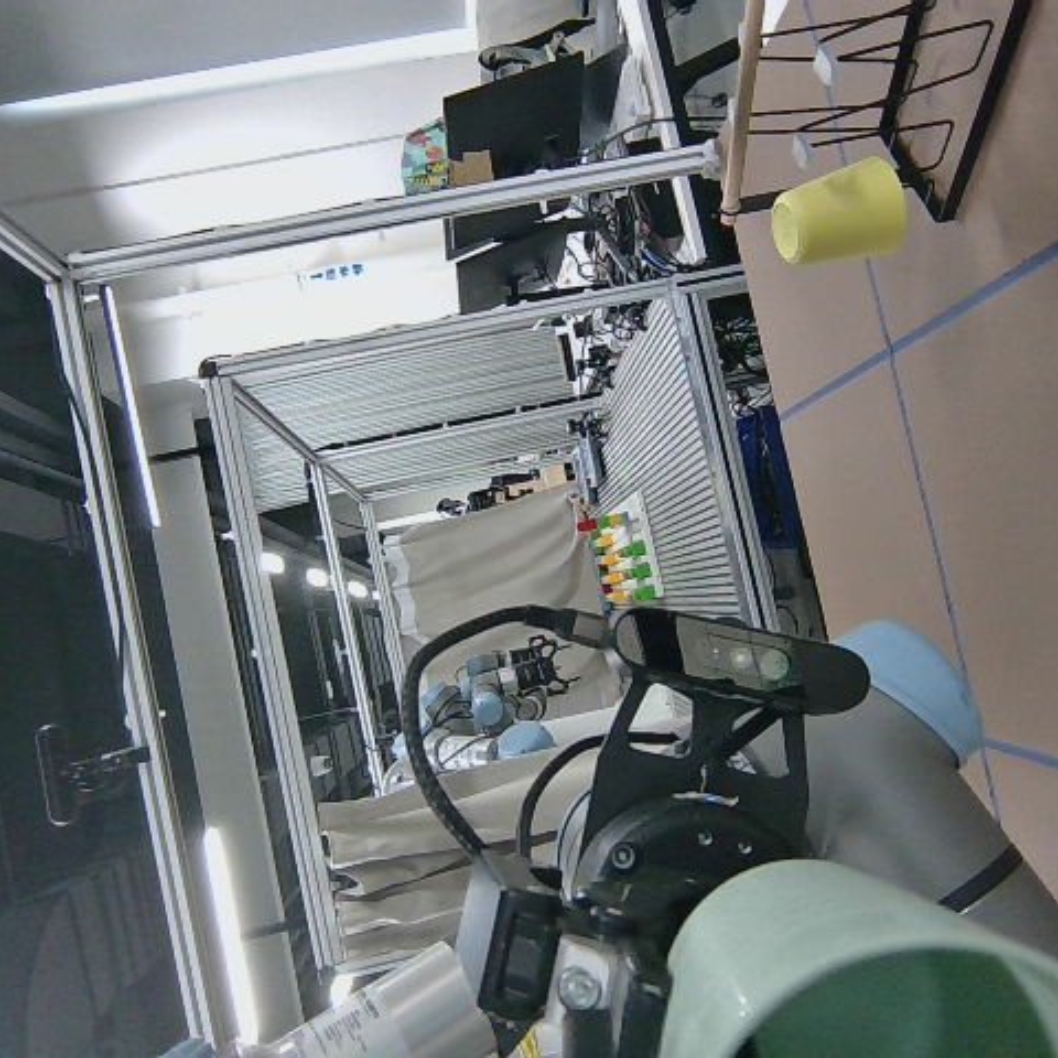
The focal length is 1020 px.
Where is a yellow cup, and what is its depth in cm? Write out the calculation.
Position in the image: (843, 214)
Endpoints: (773, 219), (904, 201)
Span in the image = √((904 − 773)² + (219 − 201)²) = 132 px
Actual span ≈ 9.9 cm
Distance = focal length × actual span / span in the image = 1020 × 9.9 / 132 = 76.5 cm
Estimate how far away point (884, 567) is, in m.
1.169
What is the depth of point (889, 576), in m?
1.159
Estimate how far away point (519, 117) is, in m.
2.276
